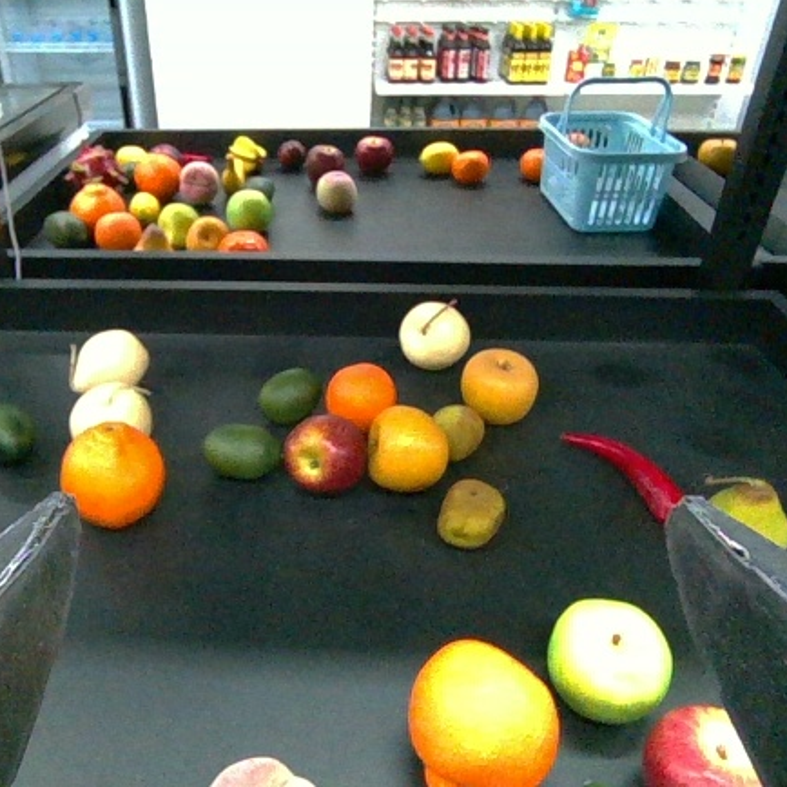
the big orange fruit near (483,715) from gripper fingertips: 41.7 cm
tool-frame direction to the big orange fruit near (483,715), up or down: down
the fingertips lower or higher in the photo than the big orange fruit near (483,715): higher
